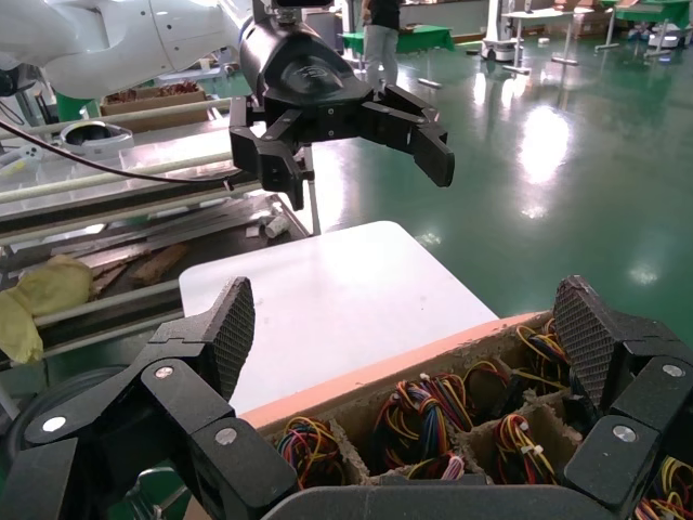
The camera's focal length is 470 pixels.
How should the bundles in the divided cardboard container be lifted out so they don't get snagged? Grip one bundle, lift slowly
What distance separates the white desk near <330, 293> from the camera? 93.5 centimeters
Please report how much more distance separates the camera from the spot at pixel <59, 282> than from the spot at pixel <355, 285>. 32.0 centimeters
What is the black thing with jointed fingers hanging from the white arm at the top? It is a robotic gripper mounted on the end of a robot arm.
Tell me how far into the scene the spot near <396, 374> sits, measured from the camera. 45.4 centimeters
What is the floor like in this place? It is a smooth, glossy green floor that reflects the overhead lights.
